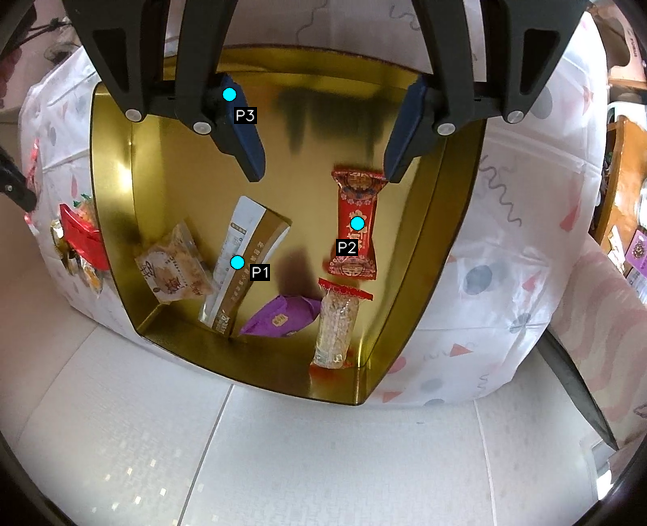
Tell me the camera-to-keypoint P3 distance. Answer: 65mm
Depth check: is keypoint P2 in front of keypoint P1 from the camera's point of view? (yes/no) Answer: yes
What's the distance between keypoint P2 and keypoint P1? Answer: 108mm
